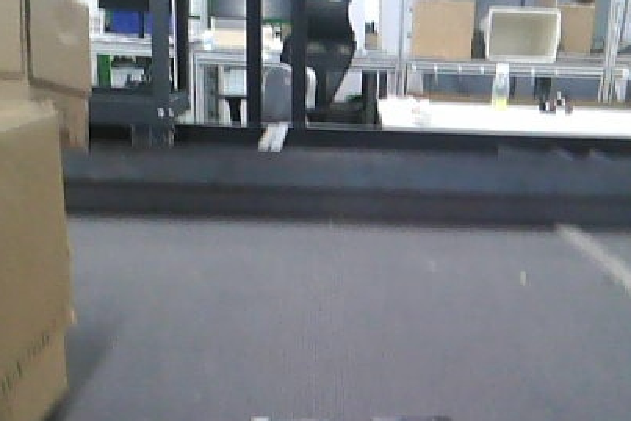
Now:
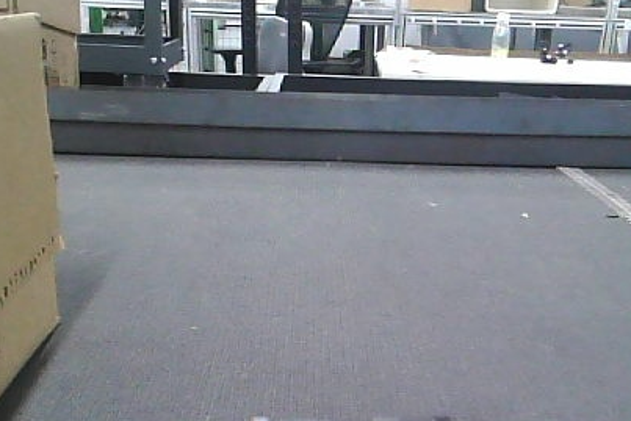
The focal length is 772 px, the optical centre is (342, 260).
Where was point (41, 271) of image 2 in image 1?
[52, 345]
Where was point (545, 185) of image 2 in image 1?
[543, 245]
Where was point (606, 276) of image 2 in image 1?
[602, 341]
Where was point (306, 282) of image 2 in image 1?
[308, 347]
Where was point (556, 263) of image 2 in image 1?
[553, 327]
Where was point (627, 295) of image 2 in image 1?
[622, 361]
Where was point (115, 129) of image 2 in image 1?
[123, 188]
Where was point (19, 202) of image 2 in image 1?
[34, 281]
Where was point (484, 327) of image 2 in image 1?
[482, 396]
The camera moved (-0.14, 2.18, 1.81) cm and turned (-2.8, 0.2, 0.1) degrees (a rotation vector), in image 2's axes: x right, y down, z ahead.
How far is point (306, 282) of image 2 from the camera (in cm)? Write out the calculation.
Match in image 1: (308, 347)
Lens distortion: small
Corrected for the turn = (308, 347) rotated by (2.8, -0.2, -0.1) degrees = (306, 309)
Shift in y = 309 - 282 = 27 px
Pixels from centre = 309 - 260 = 49 px
Depth = (focal length * move down - pixels from centre * move ahead) / shift = (772 * 2.18 - 49 * 1.81) / 27 = (1682.96 - 88.69) / 27 = 1594.27 / 27 = 59.0 cm
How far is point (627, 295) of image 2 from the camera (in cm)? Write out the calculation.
Match in image 1: (622, 361)
Lens distortion: small
Corrected for the turn = (622, 361) rotated by (2.8, -0.2, -0.1) degrees = (618, 322)
Shift in y = 322 - 295 = 27 px
Pixels from centre = 322 - 260 = 62 px
Depth = (focal length * move down - pixels from centre * move ahead) / shift = (772 * 2.18 - 62 * 1.81) / 27 = (1682.96 - 112.22) / 27 = 1570.74 / 27 = 58.2 cm
